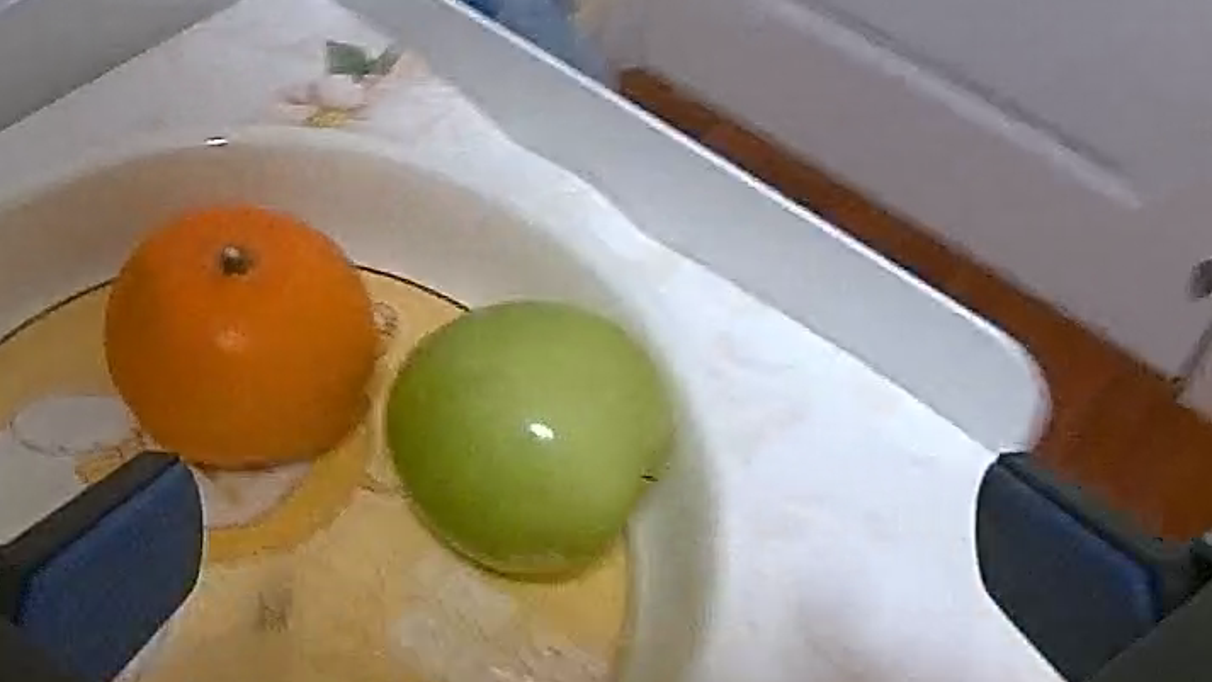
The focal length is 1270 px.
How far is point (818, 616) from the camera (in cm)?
25.5
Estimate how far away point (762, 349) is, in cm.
30.5
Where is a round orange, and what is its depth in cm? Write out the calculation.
Pixel: (238, 323)
Edge pixels: (105, 353), (375, 319)
Span in the image = sqrt((375 - 105)^2 + (353 - 319)^2) = 272 px
Physical span ≈ 5.7 cm
Depth = focal length * physical span / span in the image = 1270 * 5.7 / 272 = 26.6 cm
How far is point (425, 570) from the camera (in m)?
0.252
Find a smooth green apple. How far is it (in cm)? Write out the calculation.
Pixel: (531, 424)
Edge pixels: (450, 544), (596, 315)
Span in the image = sqrt((596 - 450)^2 + (544 - 315)^2) = 272 px
Physical span ≈ 5.2 cm
Depth = focal length * physical span / span in the image = 1270 * 5.2 / 272 = 24.3 cm
